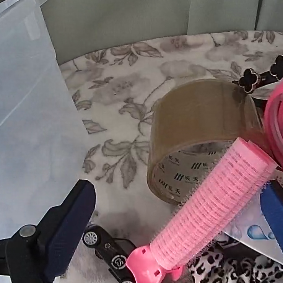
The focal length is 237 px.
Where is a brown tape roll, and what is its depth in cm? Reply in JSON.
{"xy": [196, 124], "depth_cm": 13.1}
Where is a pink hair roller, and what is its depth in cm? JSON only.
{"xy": [208, 209], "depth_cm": 10.4}
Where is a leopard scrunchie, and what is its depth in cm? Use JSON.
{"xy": [231, 277], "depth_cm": 11.4}
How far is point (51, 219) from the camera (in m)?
0.07
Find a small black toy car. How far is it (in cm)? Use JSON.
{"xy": [112, 258], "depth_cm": 12.8}
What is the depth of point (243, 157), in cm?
9.9
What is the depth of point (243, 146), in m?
0.10
